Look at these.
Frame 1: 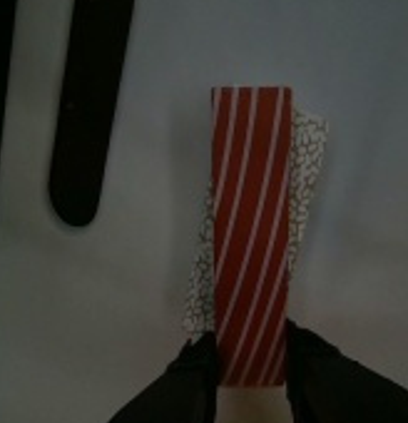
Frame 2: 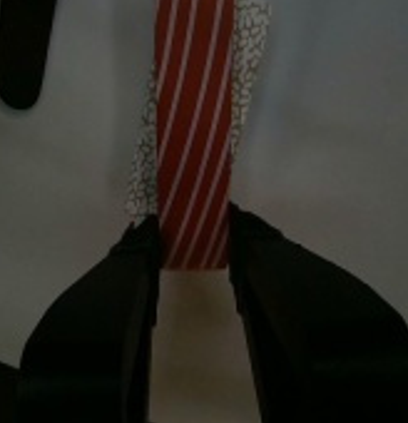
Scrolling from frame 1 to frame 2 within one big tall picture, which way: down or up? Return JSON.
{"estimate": "down"}
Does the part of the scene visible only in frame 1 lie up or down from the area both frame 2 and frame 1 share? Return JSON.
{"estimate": "up"}
